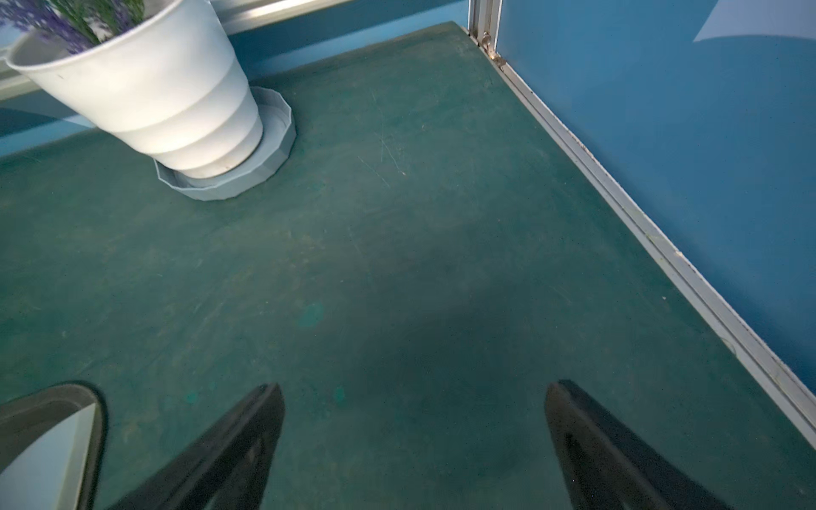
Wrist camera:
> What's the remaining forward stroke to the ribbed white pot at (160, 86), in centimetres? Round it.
16 centimetres forward.
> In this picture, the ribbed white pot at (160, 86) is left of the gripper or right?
The answer is left.
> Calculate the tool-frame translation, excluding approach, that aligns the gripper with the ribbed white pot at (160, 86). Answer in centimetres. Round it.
The gripper should go 18 centimetres left and 9 centimetres up.
